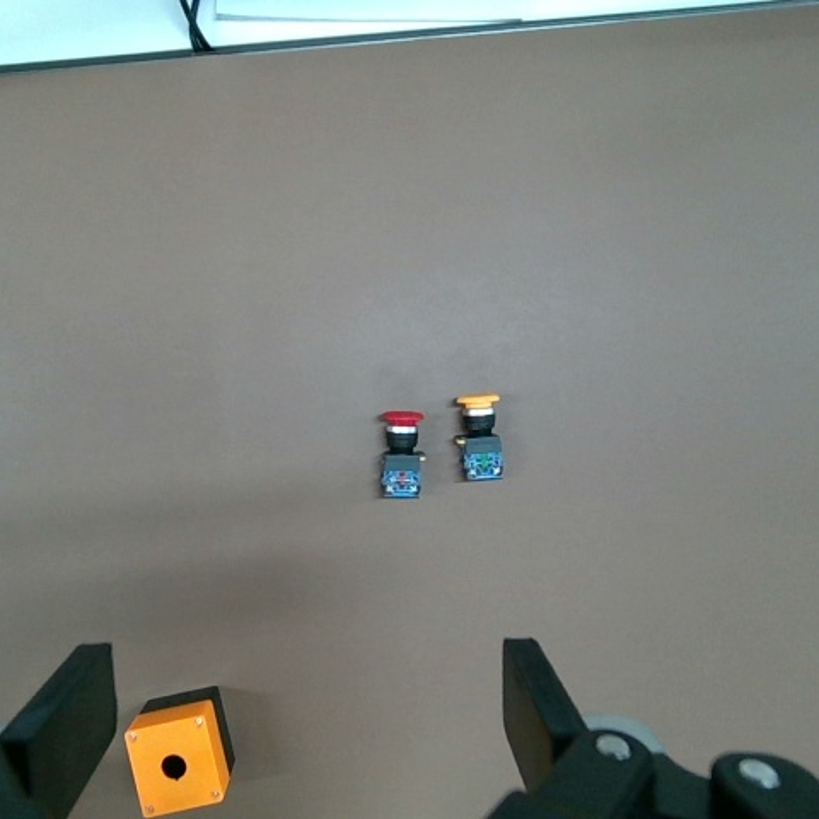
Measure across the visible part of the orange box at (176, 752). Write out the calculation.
True size ≈ 8.7 cm
Opposite edges: (130, 763), (229, 741)
Apparent size = √((229 - 130)² + (763 - 741)²) = 101 px
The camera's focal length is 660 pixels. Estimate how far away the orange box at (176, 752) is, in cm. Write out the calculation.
Distance = focal length · true size / apparent size = 660 · 8.7 / 101 = 56.9 cm
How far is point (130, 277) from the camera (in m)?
0.619
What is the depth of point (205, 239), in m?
0.619
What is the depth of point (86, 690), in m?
0.133
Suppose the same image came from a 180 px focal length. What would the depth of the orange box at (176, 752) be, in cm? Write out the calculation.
Distance = focal length · true size / apparent size = 180 · 8.7 / 101 = 15.5 cm
